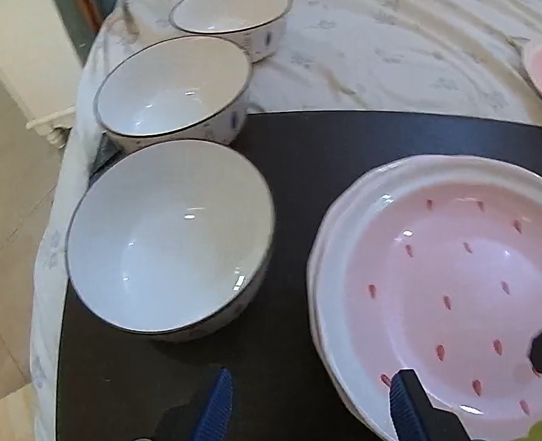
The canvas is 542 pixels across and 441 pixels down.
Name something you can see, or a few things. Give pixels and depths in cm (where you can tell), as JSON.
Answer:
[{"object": "pink strawberry plate", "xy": [472, 280], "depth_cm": 19.9}, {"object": "black board", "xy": [307, 146], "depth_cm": 28.5}, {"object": "rumpled white sheet", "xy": [399, 11], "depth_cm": 39.3}, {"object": "white cabinet", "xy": [7, 41]}]

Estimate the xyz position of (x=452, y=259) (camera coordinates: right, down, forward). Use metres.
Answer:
(0.109, 0.021, 0.207)

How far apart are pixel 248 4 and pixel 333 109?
165 mm

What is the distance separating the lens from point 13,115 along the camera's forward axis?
3.600 ft

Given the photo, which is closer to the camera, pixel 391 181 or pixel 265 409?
pixel 265 409

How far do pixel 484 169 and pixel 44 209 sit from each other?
0.974 meters

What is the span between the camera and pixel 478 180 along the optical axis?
21.6cm

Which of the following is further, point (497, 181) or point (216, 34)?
point (216, 34)

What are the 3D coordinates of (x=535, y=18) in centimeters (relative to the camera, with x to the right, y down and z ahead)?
(36.2, -31.5, 38.7)

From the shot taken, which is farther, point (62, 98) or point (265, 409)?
point (62, 98)

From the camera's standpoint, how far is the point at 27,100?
77.3cm

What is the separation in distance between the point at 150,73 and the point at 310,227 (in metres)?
0.178

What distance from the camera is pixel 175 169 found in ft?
0.716

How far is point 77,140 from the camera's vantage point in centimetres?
31.1

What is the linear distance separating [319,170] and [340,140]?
3.4 centimetres

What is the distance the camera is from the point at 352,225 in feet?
0.650

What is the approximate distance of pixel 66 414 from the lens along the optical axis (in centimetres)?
19.2

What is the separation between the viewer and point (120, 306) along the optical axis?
188 mm
